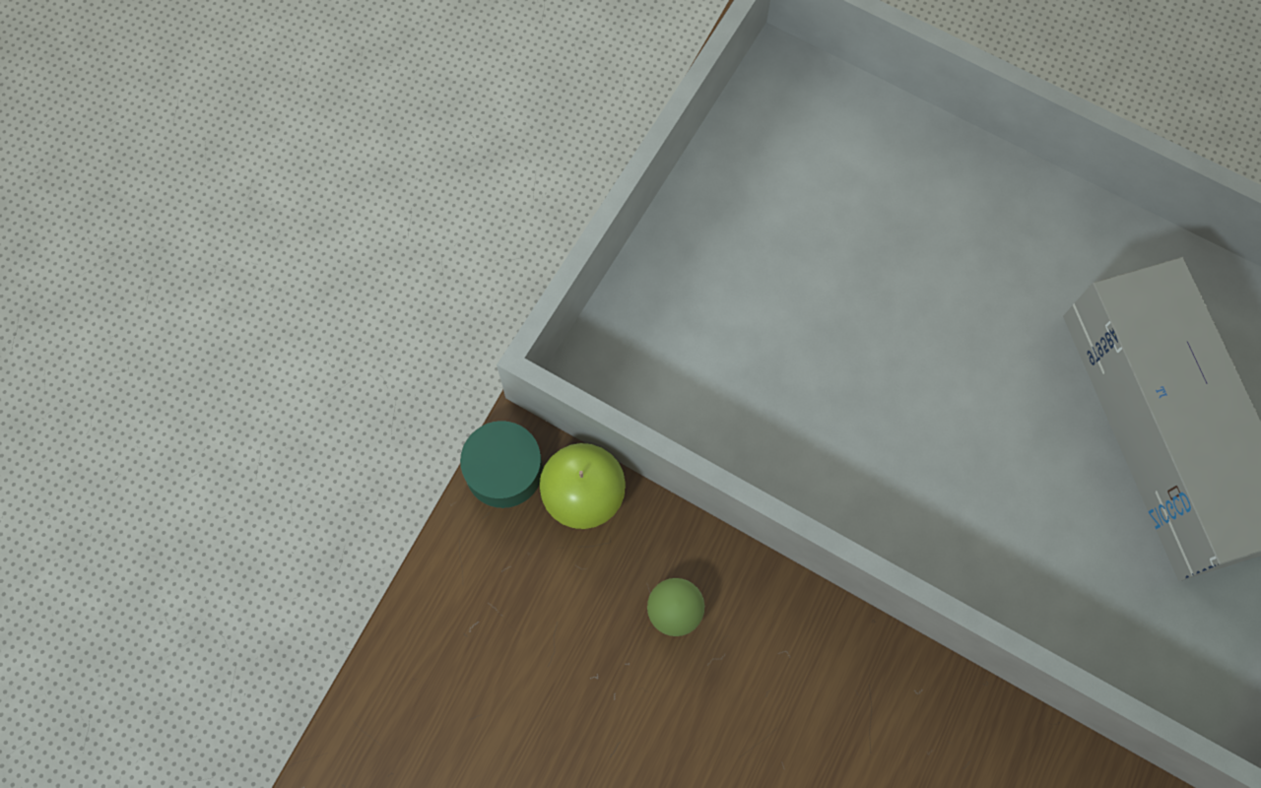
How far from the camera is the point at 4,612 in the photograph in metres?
1.575

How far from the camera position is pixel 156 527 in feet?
5.280

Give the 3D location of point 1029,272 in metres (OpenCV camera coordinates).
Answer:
(0.309, -0.094, 0.989)

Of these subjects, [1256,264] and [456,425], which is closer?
[1256,264]

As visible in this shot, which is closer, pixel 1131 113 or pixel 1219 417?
pixel 1219 417

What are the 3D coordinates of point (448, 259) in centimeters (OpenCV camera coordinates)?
(-24.6, -18.2, 172.6)

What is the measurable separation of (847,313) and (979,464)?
0.150m

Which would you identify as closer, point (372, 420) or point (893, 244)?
point (893, 244)

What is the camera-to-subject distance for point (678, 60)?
1.825 m

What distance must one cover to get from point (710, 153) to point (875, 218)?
140 mm

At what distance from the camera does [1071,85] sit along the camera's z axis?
1.817 metres

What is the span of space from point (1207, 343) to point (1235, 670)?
230 millimetres

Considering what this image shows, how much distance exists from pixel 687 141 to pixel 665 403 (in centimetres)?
21.6

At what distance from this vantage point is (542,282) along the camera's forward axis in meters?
1.717

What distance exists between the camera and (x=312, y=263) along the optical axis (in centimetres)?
172.3

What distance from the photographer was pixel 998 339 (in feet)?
3.189

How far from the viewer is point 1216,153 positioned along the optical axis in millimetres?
1784
